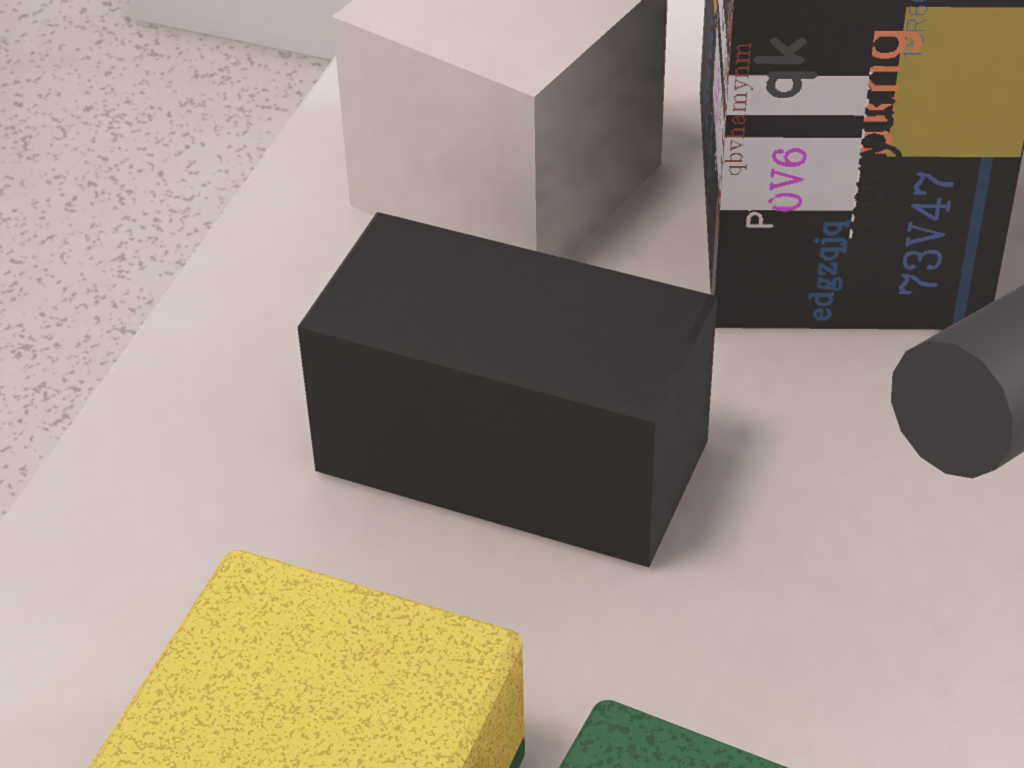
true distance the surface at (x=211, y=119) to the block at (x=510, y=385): 1.730m
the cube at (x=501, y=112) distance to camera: 0.501m
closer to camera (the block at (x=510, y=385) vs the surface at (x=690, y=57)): the block at (x=510, y=385)
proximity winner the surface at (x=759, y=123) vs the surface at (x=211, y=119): the surface at (x=759, y=123)
